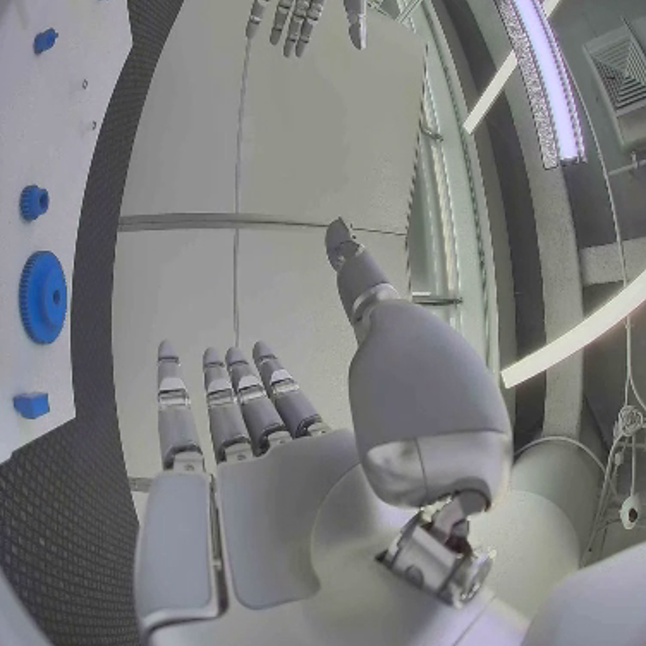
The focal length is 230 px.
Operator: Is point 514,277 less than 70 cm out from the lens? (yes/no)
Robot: No.
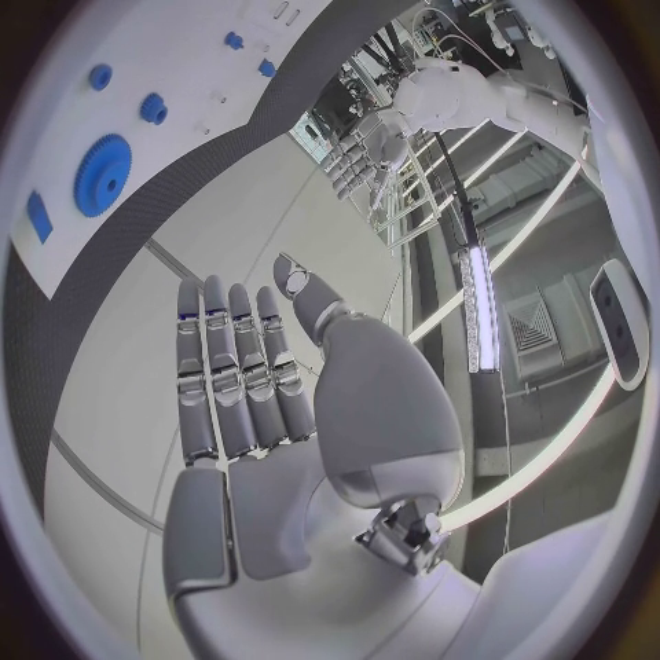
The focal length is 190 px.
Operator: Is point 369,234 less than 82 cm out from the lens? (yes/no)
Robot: No.
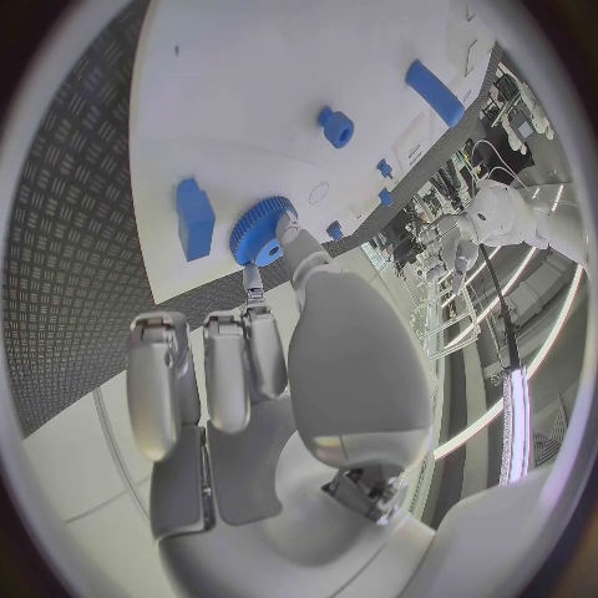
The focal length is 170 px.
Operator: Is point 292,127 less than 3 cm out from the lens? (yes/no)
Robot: No.
